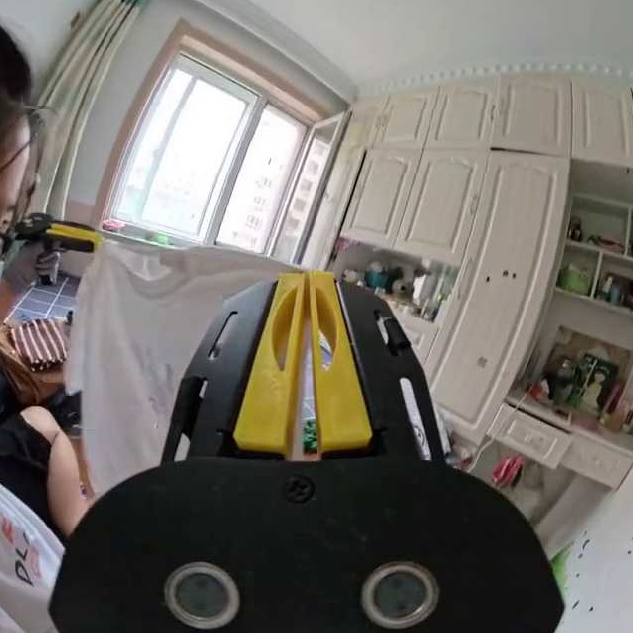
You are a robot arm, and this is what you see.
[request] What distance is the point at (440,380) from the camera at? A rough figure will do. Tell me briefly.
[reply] Close to 7 ft.
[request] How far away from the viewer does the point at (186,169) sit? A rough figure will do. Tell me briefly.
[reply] I'd say 11 ft.
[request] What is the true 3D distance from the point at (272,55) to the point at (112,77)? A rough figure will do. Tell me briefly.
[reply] I'd say 7 ft.
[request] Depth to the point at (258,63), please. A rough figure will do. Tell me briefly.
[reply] Roughly 9 ft.
